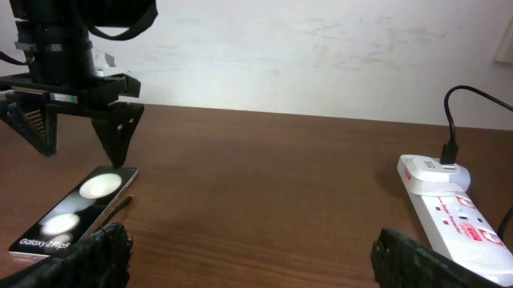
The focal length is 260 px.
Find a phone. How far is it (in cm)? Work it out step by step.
Location: (72, 219)
Endpoints: (30, 257), (129, 167)
Size in the image = √((129 − 30)² + (257 − 167)²) = 134 px
Actual size ≈ 17.1 cm
Distance from the camera = focal length × actual size ÷ size in the image = 260 × 17.1 ÷ 134 = 33.2 cm
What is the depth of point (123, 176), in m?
0.41
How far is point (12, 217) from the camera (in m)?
0.34
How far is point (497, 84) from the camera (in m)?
0.52
